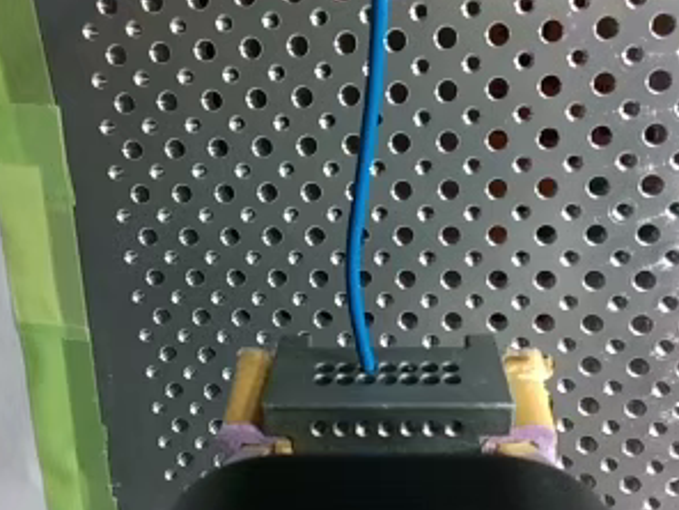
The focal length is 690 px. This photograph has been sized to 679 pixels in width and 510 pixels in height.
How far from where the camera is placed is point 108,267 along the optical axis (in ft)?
1.109

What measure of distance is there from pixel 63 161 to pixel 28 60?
1.77 inches

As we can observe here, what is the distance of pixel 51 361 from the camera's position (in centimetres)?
36.3

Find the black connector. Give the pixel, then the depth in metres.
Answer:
(386, 400), 0.120 metres

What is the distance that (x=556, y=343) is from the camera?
299 mm

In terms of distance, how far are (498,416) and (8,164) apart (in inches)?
11.41

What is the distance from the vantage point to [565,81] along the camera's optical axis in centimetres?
26.6

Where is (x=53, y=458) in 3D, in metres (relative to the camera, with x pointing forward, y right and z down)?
(0.384, -0.155, 0.110)

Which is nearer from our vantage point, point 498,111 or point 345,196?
point 498,111

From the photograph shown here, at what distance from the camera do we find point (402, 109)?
283mm

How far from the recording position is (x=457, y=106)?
0.912 feet

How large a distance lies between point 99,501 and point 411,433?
0.320 m

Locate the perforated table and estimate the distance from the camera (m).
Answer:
(636, 210), 0.275 m

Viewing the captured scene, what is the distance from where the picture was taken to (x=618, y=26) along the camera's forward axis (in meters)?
0.257

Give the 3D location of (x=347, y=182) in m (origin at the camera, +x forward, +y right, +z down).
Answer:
(0.298, 0.004, -0.031)

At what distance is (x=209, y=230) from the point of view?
32.0cm

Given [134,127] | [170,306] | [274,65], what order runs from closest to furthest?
[274,65], [134,127], [170,306]

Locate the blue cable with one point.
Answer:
[356,210]

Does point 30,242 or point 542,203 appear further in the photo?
point 30,242

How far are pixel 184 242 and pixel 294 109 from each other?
3.27 inches
